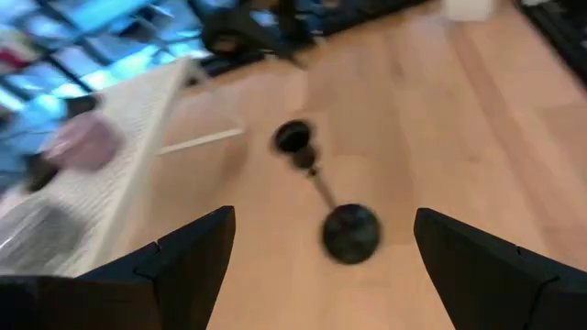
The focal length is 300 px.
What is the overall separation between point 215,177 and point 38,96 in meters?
4.936

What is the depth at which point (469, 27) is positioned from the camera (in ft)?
1.456

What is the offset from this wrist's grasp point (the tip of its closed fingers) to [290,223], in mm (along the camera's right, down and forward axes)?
(-18, 49, 260)

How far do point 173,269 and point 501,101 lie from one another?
40.7 cm

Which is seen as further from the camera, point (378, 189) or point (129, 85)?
point (129, 85)

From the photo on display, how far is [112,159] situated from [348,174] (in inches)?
10.69

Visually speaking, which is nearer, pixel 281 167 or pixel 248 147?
pixel 281 167

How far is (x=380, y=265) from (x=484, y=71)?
29.2 cm

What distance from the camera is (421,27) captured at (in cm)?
48.8

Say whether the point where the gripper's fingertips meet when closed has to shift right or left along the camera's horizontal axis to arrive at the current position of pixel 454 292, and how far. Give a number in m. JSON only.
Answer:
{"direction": "right", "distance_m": 0.035}

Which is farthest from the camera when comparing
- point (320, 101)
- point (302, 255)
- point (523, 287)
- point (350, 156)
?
point (320, 101)

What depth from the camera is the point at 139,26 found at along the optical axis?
261.3 cm

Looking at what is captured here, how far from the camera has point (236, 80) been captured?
62.8 centimetres

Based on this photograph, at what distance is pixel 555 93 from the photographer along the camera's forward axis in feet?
1.082

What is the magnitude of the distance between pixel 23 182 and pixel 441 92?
20.98 inches

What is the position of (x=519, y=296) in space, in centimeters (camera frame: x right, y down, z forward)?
(4.7, 2.7, 6.2)

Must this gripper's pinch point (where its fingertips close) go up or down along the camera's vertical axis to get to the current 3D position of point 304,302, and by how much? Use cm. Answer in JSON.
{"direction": "down", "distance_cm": 12.0}

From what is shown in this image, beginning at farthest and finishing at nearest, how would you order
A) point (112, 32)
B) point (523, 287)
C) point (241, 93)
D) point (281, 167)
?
point (112, 32), point (241, 93), point (281, 167), point (523, 287)

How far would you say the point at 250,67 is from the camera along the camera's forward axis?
635mm

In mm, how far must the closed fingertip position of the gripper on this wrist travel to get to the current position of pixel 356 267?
220

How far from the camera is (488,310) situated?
0.071 m

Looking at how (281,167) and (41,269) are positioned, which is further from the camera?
(281,167)

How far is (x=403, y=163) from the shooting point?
35.5 cm

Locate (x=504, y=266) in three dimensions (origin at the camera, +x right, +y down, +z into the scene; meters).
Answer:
(0.047, 0.022, 0.066)

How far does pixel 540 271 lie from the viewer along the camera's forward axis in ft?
0.202

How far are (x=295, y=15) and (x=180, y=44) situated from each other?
295.8 cm

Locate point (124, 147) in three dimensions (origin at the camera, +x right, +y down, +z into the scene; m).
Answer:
(-0.189, -0.023, 0.324)
